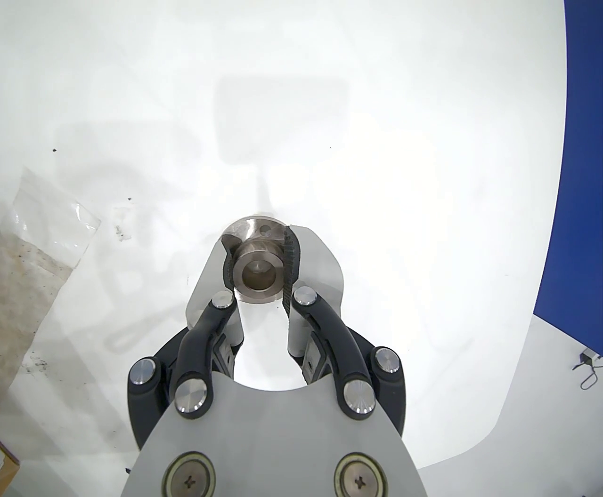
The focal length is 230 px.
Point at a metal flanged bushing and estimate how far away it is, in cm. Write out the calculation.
Position in the image: (254, 240)
Opposite edges: (251, 302), (253, 216)
Apparent size = √((253 − 251)² + (302 − 216)²) = 86 px
Real size ≈ 4.9 cm
Distance from the camera = focal length × real size / apparent size = 230 × 4.9 / 86 = 13.1 cm
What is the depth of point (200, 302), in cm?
9.1
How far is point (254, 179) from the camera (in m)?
0.13
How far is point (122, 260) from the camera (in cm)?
13.2
